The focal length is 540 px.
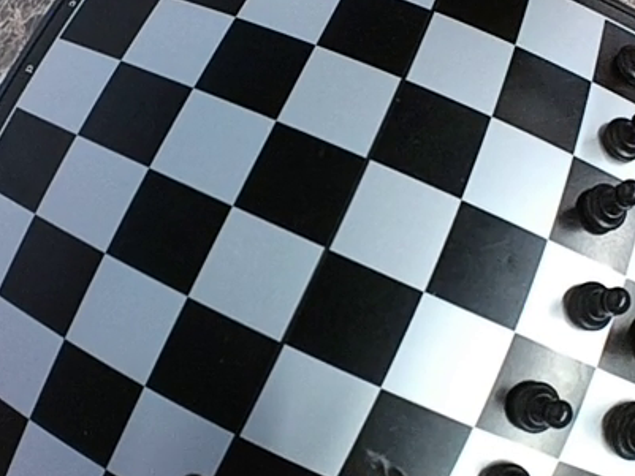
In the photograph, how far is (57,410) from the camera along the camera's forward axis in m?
0.16

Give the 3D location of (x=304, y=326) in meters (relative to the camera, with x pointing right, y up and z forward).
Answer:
(-0.004, -0.026, 0.161)

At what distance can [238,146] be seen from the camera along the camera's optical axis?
0.566 ft

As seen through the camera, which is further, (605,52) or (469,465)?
(605,52)

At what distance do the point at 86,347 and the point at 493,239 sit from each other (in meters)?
0.13

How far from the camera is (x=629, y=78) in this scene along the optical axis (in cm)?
17.3

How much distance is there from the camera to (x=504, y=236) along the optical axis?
165mm

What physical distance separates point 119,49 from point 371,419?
153 millimetres

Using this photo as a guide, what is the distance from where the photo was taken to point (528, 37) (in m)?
0.18

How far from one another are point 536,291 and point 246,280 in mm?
90

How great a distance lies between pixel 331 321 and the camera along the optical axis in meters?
0.16

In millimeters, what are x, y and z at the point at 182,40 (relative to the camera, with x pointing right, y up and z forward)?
(-48, 71, 181)

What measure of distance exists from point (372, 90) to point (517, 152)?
5.2 centimetres

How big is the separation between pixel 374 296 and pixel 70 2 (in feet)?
0.53

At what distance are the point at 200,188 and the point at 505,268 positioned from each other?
3.92 inches

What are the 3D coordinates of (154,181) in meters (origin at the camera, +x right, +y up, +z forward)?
(-0.053, 0.018, 0.171)

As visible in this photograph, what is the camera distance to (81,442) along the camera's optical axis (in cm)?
15.6

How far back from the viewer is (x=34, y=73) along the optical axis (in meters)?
0.18

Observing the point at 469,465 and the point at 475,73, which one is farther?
the point at 475,73

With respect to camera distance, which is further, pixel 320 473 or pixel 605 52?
pixel 605 52

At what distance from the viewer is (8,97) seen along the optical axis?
0.18 metres
